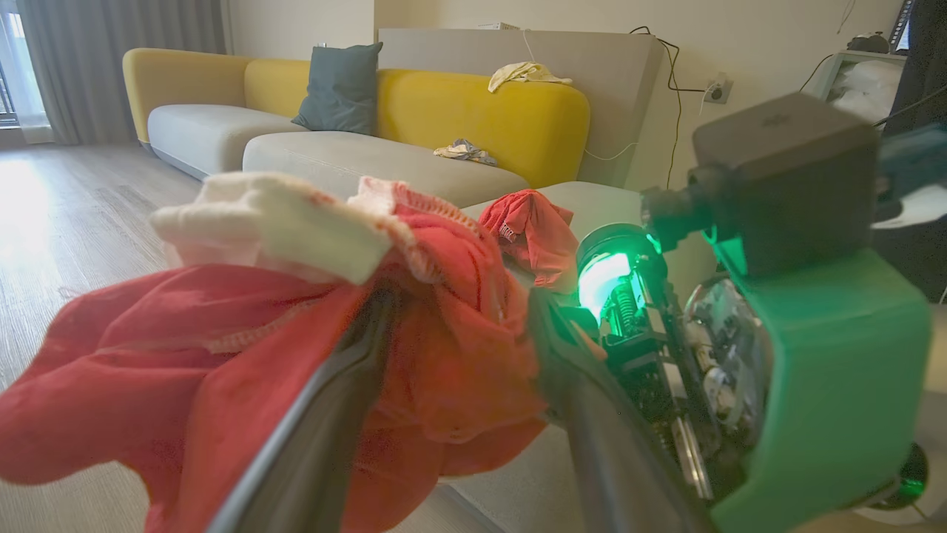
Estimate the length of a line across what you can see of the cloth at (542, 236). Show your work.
True size: about 10.9 cm
Edge pixels: (516, 263), (569, 210)
Size in pixels = sqrt((569 - 516)^2 + (263 - 210)^2) = 75 px
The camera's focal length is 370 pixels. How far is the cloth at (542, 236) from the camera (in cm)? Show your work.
Distance from the camera = focal length * true size / size in pixels = 370 * 10.9 / 75 = 53.8 cm
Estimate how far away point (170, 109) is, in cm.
195.2
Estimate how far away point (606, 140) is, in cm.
148.7
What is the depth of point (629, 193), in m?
1.188
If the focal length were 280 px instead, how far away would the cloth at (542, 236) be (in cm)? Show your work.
Distance from the camera = focal length * true size / size in pixels = 280 * 10.9 / 75 = 40.7 cm
